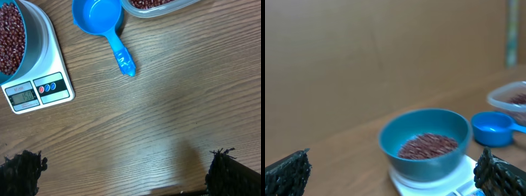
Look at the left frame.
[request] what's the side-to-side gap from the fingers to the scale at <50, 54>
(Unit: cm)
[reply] Left 15.3 centimeters.
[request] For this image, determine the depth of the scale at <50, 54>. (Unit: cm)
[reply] 34.7 centimeters.
